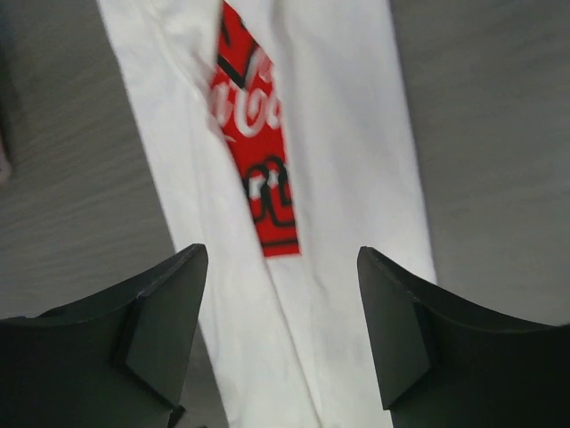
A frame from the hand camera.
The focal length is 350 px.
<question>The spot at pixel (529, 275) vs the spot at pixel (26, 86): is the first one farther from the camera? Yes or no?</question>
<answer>No</answer>
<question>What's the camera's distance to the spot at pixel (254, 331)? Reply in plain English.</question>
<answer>Roughly 0.38 m.</answer>
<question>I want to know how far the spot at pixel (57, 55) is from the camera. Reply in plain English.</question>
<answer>Roughly 0.43 m from the viewpoint.</answer>
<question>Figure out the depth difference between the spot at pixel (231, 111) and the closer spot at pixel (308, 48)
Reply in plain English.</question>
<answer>Something like 0.04 m.</answer>
